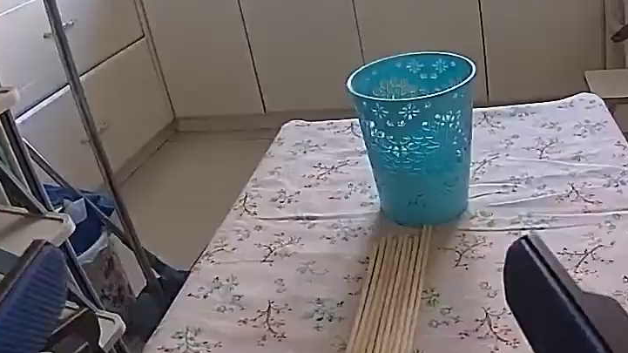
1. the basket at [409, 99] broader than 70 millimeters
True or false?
True.
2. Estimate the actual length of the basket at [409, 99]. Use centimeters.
Approx. 19.8 centimeters.
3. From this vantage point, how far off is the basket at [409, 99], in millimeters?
Approx. 499 millimeters.
